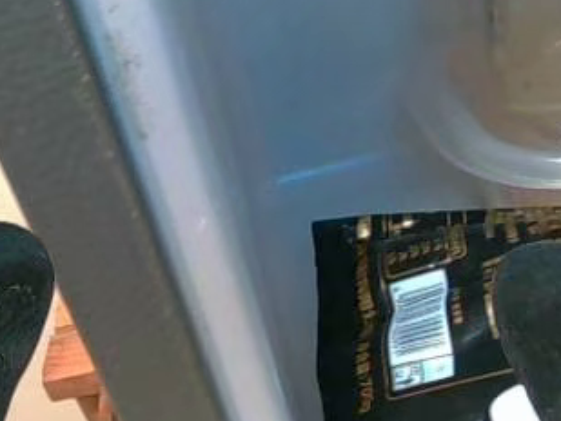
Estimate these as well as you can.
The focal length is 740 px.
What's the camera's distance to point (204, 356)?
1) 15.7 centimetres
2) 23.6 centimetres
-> 1
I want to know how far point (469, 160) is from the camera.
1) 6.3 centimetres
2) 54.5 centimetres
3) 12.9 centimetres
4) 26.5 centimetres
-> 4
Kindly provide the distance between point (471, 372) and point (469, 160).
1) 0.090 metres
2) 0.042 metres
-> 1
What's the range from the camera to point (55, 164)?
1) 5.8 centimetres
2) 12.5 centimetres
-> 2
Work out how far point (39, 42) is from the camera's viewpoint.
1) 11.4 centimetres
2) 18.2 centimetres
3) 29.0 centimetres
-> 1
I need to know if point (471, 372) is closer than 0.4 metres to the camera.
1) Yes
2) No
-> 1
